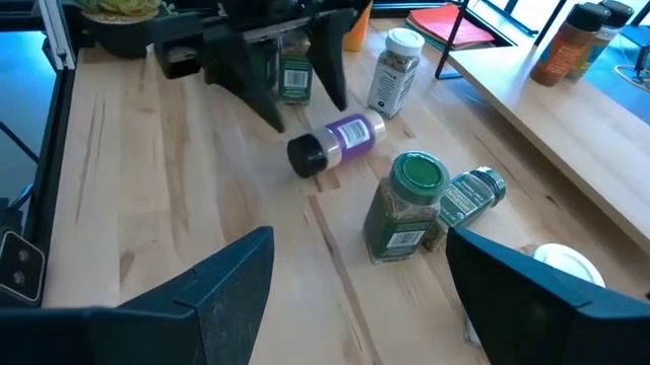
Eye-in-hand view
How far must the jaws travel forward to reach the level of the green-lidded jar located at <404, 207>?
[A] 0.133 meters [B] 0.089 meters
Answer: [A] 0.133 meters
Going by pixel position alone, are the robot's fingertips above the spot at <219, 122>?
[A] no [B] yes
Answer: [A] no
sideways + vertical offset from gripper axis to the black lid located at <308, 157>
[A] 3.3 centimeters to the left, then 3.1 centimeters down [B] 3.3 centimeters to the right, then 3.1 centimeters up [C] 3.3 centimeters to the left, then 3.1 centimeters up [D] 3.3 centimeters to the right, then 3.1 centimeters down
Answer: [A] 3.3 centimeters to the left, then 3.1 centimeters down
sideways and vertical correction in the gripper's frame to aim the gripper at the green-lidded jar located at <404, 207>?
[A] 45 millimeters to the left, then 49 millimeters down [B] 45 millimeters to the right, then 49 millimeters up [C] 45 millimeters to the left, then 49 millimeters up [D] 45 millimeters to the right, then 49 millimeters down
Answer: [D] 45 millimeters to the right, then 49 millimeters down
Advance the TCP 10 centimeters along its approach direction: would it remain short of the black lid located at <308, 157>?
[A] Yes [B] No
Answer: [A] Yes
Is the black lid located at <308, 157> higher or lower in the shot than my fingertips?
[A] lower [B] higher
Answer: [B] higher
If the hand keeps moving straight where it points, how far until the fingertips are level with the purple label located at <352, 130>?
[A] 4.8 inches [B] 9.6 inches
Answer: [B] 9.6 inches
